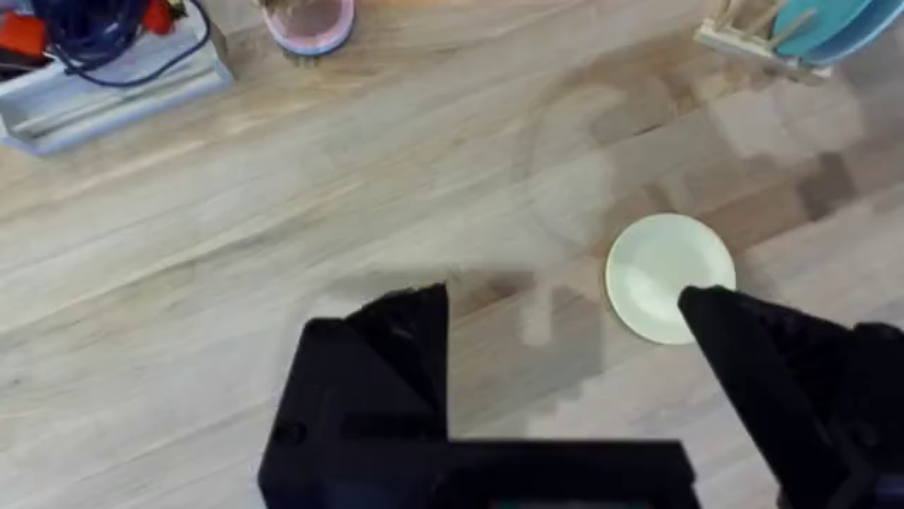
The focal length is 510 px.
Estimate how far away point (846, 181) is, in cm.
47.5
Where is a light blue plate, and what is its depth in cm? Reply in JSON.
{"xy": [849, 37], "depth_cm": 42.1}
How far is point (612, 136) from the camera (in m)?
0.472
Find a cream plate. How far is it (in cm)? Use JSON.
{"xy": [670, 255], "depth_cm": 45.4}
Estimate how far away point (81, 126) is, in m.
0.445
